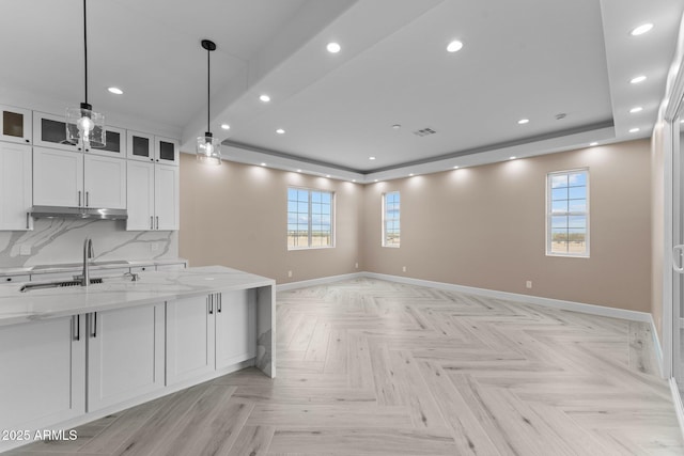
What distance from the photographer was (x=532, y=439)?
183 cm

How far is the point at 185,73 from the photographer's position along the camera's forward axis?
114 inches

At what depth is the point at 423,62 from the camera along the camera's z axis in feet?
8.75

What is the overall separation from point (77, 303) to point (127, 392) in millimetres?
778

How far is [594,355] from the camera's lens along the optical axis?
9.97 feet

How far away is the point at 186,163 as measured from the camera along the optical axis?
15.7 feet

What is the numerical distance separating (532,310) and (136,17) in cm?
604

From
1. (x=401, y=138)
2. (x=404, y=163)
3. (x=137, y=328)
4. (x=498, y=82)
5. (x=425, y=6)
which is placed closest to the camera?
(x=425, y=6)

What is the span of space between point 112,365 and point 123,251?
280cm

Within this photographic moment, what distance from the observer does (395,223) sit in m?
7.34

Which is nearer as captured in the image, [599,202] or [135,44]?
[135,44]

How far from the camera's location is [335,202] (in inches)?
289

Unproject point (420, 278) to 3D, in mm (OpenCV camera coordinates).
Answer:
(1828, 1169, 6680)

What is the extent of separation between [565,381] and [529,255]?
3.05 meters

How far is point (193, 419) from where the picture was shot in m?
2.03

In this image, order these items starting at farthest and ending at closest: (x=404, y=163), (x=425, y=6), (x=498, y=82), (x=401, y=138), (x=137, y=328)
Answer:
(x=404, y=163)
(x=401, y=138)
(x=498, y=82)
(x=137, y=328)
(x=425, y=6)

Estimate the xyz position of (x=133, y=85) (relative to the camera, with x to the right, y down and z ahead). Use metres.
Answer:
(-2.30, -1.56, 3.16)

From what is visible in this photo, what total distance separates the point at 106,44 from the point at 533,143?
5704mm

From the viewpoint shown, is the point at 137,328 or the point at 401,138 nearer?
the point at 137,328

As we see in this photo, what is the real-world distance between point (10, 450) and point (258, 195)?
4.50 meters

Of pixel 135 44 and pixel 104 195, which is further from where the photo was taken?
pixel 104 195

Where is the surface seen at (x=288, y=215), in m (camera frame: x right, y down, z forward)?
(-1.19, -0.28, 6.32)

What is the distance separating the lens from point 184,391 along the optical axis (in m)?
2.35
